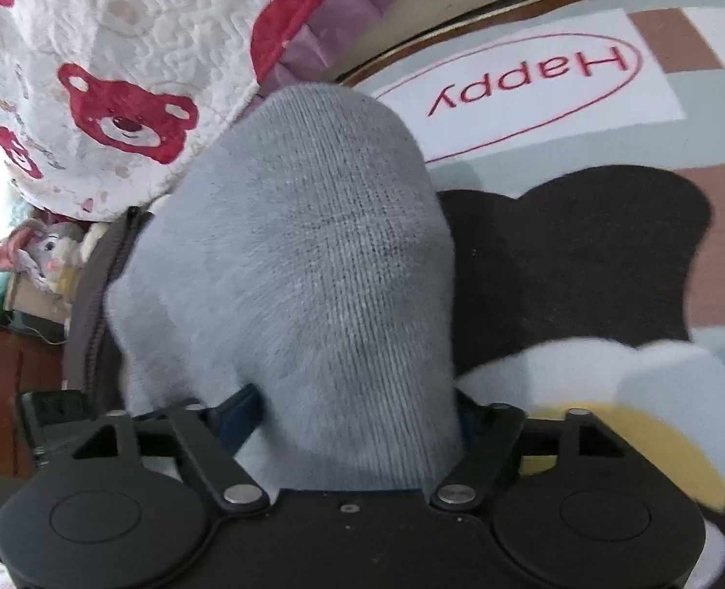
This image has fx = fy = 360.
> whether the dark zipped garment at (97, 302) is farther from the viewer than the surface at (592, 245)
yes
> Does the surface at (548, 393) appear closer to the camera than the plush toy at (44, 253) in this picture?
yes
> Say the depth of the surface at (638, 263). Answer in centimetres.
11.3 centimetres
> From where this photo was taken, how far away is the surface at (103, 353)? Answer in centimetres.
42.5 centimetres
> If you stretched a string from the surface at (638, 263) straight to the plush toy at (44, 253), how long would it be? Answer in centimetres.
106.6 centimetres
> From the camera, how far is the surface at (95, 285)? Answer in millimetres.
473 millimetres
